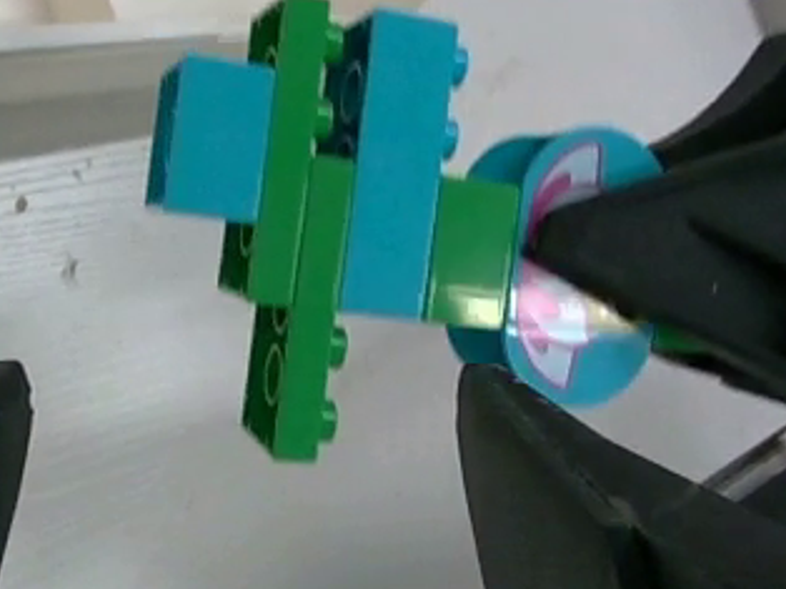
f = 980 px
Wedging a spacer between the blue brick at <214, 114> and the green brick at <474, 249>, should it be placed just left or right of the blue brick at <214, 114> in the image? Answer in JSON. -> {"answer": "right"}
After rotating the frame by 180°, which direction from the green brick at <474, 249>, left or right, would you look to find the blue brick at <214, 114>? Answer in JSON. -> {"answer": "right"}
